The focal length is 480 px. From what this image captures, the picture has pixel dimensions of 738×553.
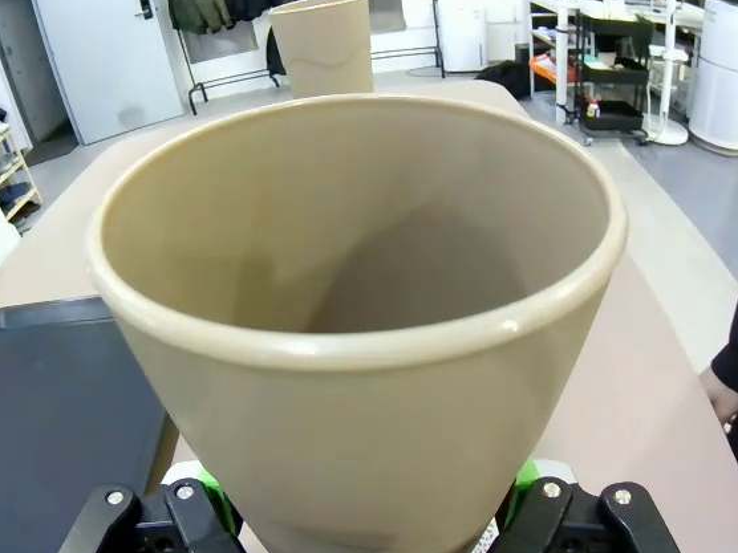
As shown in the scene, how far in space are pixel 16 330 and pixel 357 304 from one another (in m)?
0.34

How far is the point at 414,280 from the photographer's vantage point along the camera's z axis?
0.13 m

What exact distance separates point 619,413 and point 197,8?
368.8 cm

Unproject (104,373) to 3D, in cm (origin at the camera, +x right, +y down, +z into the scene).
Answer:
(-17.1, 6.2, 27.5)

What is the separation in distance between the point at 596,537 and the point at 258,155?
115mm

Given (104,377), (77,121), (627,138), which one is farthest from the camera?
(77,121)

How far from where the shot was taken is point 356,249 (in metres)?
0.13

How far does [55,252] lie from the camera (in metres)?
0.42

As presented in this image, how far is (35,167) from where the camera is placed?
137.96 inches

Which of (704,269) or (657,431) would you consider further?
(704,269)

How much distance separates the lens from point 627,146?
2228mm

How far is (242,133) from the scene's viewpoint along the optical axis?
10.5 centimetres

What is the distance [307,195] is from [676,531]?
20.1 centimetres

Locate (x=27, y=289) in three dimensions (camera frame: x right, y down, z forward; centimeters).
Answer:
(-32.2, 1.2, 37.5)

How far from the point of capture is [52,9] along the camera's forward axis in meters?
2.82

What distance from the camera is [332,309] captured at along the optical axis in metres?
0.14

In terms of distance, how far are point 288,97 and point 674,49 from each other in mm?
2643

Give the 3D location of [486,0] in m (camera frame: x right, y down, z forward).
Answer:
(0.940, -2.201, 3.333)

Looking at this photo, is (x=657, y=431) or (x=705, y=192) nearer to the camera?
(x=657, y=431)

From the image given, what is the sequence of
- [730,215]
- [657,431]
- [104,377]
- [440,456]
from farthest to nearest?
[730,215], [104,377], [657,431], [440,456]

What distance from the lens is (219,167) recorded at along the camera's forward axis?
0.10 meters

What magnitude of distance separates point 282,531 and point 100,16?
161.25 inches

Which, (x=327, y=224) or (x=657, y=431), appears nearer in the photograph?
(x=327, y=224)
